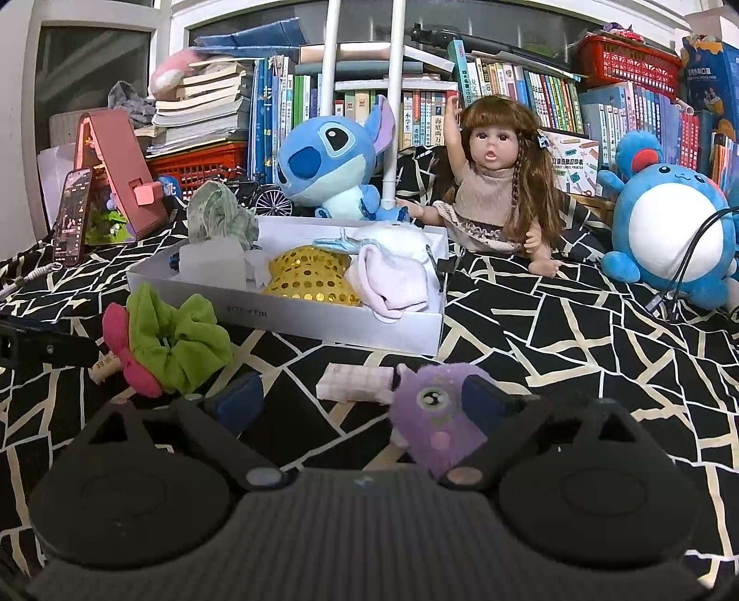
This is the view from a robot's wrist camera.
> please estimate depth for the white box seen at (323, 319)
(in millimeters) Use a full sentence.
Looking through the camera, the white box seen at (323, 319) is about 247 millimeters away.
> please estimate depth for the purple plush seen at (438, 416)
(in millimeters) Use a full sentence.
Looking through the camera, the purple plush seen at (438, 416) is about 152 millimeters away.
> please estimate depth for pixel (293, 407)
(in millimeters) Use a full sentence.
Looking through the camera, pixel (293, 407) is about 197 millimeters away.
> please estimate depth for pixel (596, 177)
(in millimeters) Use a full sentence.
Looking through the camera, pixel (596, 177) is about 461 millimeters away.
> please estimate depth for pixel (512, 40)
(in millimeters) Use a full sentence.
Looking through the camera, pixel (512, 40) is about 603 millimeters away.
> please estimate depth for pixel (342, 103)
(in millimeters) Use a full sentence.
Looking through the camera, pixel (342, 103) is about 519 millimeters away.
